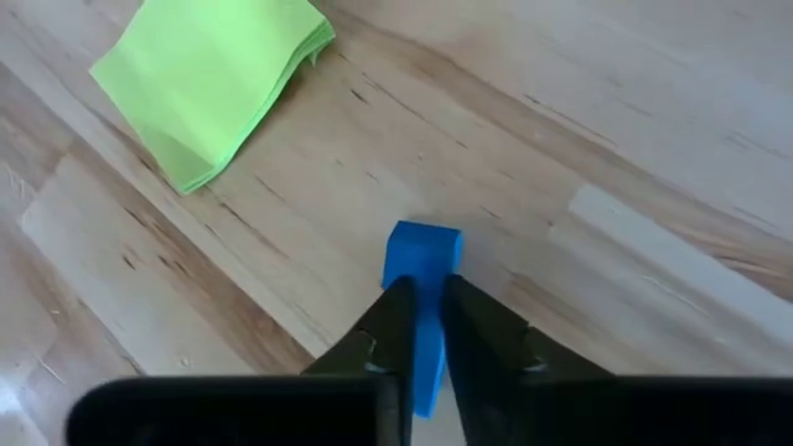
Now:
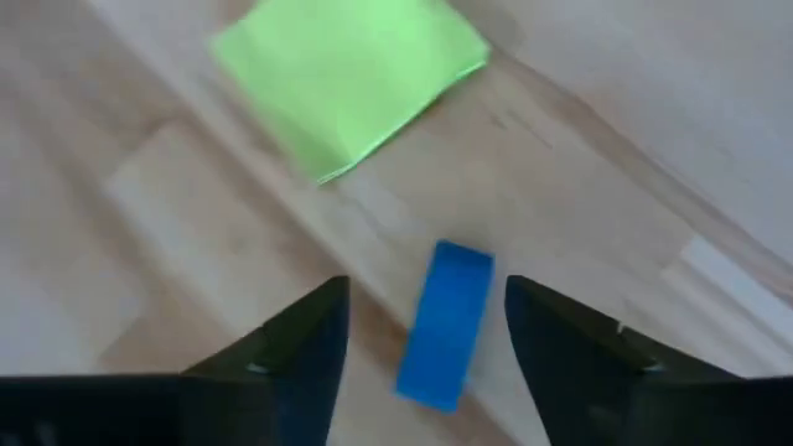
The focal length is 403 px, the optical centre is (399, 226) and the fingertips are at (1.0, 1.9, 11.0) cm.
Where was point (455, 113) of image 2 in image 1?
[320, 96]
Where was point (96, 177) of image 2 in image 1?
[12, 217]
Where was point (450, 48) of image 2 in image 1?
[290, 26]
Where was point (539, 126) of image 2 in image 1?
[405, 92]
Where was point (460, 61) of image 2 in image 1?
[301, 37]
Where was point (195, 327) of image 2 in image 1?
[96, 353]
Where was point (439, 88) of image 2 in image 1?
[284, 71]
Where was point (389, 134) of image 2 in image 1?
[251, 129]
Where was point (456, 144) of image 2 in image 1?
[321, 128]
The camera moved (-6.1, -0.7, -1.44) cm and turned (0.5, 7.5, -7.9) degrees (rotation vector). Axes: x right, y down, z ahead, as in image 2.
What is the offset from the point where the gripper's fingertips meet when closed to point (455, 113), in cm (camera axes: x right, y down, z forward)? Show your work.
Same point in image 1: (320, 96)
Lens distortion: small
With the camera's turn undone = (320, 96) rotated by (-0.5, -7.5, 7.9) degrees = (283, 82)
Disparity in x = 283 − 455 = -172 px
Pixels from centre = 283 − 399 = -116 px
Depth = (focal length × move right − pixels from centre × move ahead) ÷ disparity = (403 × (-6.1) − (-116) × (-1.44)) ÷ (-172) = (-2458.3 − 167.04) ÷ (-172) = -2625.34 ÷ (-172) = 15.3 cm
Right of the camera = (x − centre x) × depth ÷ focal length = (455 − 399) × 15.3 ÷ 403 = 2.1 cm
Down from the camera = (y − centre y) × depth ÷ focal length = (113 − 226) × 15.3 ÷ 403 = -4.3 cm
From the fingertips = (right, down, depth) − fingertips = (2.1, -4.3, 15.3) − (1.0, 1.9, 11.0) = (1.1, -6.2, 4.3) cm
Between the fingers? no
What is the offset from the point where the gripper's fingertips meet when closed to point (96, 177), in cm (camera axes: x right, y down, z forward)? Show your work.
Same point in image 1: (12, 217)
Lens distortion: small
With the camera's turn undone = (12, 217) rotated by (-0.5, -7.5, 7.9) degrees = (-98, 154)
Disparity in x = -98 − 96 = -194 px
Pixels from centre = -98 − 399 = -497 px
Depth = (focal length × move right − pixels from centre × move ahead) ÷ disparity = (403 × (-6.1) − (-497) × (-1.44)) ÷ (-194) = (-2458.3 − 715.68) ÷ (-194) = -3173.98 ÷ (-194) = 16.4 cm
Right of the camera ≈ -12.5 cm
Down from the camera ≈ -2.0 cm
From the fingertips = (right, down, depth) − fingertips = (-12.5, -2.0, 16.4) − (1.0, 1.9, 11.0) = (-13.5, -3.9, 5.4) cm
Between the fingers? no
